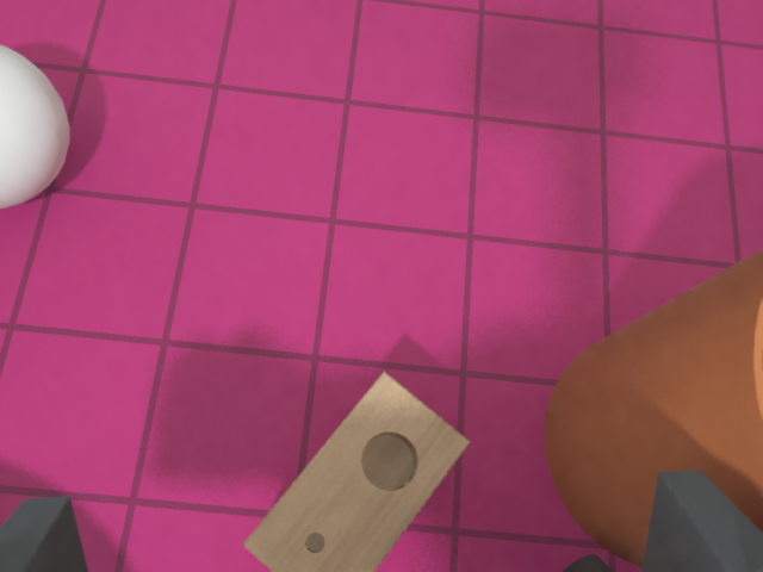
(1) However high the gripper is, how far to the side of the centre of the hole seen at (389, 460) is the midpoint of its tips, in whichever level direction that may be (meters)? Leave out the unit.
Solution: 0.018
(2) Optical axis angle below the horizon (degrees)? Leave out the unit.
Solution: 72
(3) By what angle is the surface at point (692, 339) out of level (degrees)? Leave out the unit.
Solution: 90
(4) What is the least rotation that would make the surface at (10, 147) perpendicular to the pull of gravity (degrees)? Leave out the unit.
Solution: 63
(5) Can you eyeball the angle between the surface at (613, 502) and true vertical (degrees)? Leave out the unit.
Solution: 0
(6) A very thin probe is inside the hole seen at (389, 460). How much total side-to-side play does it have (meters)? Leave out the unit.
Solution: 0.016
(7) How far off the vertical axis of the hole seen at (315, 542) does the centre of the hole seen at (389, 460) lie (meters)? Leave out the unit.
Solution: 0.029
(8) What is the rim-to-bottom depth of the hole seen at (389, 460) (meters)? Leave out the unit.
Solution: 0.011
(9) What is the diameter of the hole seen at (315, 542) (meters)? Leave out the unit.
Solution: 0.005
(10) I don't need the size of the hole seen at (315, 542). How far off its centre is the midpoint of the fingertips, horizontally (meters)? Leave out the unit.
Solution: 0.013
